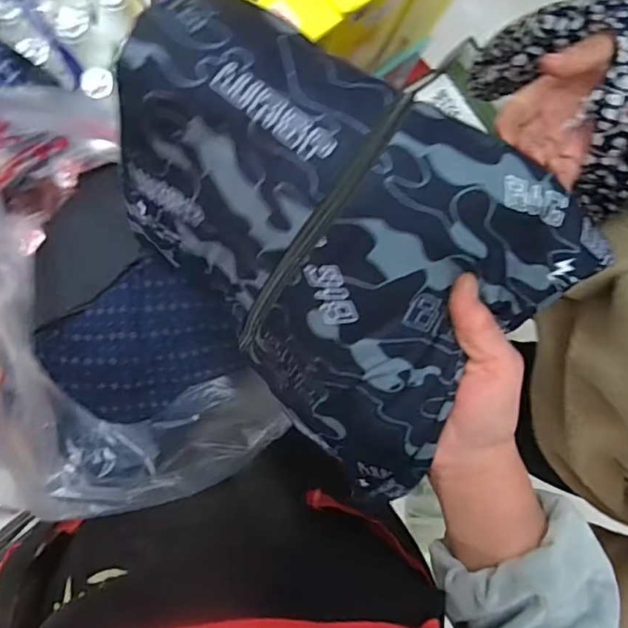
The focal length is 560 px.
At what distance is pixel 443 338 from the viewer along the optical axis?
0.320 metres

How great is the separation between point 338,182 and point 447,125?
62 mm

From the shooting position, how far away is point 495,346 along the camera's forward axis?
31.2cm

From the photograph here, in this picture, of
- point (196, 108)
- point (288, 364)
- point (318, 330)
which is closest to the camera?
point (196, 108)

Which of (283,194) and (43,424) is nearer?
(283,194)

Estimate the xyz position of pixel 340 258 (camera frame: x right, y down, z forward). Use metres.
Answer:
(0.013, -0.028, 0.284)

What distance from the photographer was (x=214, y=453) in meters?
0.471

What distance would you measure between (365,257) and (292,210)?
0.142 feet

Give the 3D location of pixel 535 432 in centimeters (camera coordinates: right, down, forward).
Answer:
(23.1, 12.4, 59.4)

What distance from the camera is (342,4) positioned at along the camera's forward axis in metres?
0.672

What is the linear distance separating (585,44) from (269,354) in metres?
0.308

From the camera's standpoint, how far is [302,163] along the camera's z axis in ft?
0.871

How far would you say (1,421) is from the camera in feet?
1.172

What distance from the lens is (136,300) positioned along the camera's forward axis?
0.434 metres

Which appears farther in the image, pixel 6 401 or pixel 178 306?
pixel 178 306

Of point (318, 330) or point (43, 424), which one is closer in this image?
point (318, 330)

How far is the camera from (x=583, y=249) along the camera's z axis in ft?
0.939

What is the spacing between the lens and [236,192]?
11.26 inches

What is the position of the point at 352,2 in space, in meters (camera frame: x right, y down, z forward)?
(0.047, -0.376, 0.672)

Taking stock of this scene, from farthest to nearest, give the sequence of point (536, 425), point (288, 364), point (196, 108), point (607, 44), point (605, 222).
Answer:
point (536, 425)
point (605, 222)
point (607, 44)
point (288, 364)
point (196, 108)

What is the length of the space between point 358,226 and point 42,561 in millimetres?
392

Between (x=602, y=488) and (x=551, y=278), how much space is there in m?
0.301

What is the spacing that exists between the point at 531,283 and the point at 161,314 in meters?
0.267
